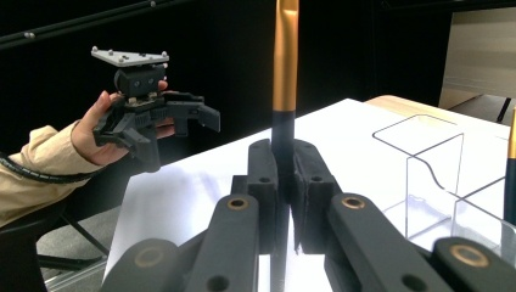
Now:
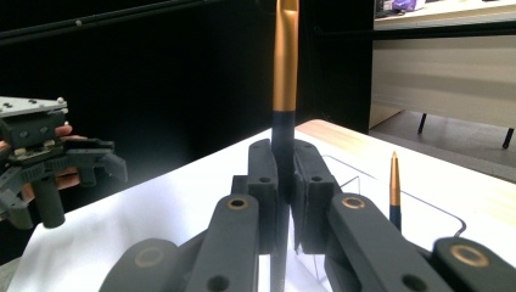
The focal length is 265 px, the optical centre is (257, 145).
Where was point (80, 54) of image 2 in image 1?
[154, 33]
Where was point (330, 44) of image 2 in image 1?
[399, 20]
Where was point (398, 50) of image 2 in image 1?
[482, 24]
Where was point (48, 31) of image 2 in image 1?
[128, 12]
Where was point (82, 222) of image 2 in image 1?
[170, 174]
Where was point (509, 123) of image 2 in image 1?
out of view
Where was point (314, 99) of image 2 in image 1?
[376, 80]
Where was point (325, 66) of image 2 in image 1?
[391, 44]
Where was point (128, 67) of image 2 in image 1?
[194, 46]
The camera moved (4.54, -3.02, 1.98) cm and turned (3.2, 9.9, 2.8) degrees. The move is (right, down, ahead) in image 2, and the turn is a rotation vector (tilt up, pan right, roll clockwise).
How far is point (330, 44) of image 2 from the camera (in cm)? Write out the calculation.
In image 1: (399, 20)
Lens distortion: small
With the camera's turn undone = (399, 20) rotated by (-3.2, -9.9, -2.8) degrees = (337, 40)
Shift in x = 337 − 330 = 7 px, too small to triangulate
Depth by eye ≈ 130.5 cm
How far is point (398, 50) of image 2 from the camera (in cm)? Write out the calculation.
In image 1: (482, 24)
Lens distortion: small
With the camera's turn undone = (482, 24) rotated by (-3.2, -9.9, -2.8) degrees = (404, 46)
Shift in x = 404 − 398 = 6 px, too small to triangulate
Depth by eye ≈ 139.4 cm
